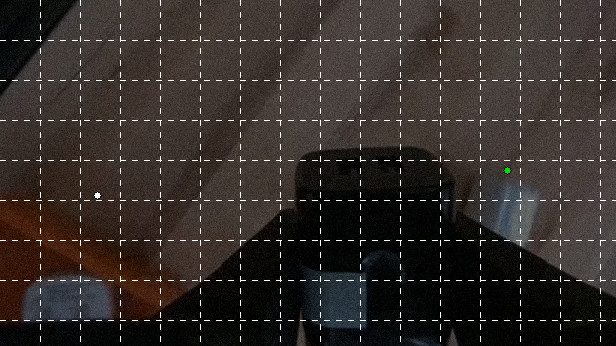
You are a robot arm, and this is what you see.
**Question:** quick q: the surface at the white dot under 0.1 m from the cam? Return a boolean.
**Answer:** False

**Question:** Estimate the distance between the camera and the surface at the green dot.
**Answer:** About 0.241 m

